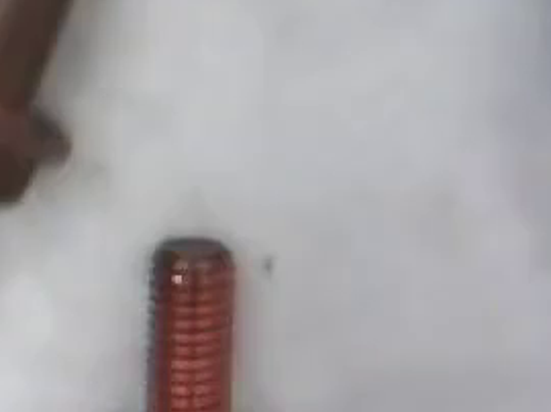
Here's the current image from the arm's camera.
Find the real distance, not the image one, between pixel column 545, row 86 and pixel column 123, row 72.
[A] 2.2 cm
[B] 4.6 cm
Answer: B
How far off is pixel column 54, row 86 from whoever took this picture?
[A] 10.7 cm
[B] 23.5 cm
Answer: A
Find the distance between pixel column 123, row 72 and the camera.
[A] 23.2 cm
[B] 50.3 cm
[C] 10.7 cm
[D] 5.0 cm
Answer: C
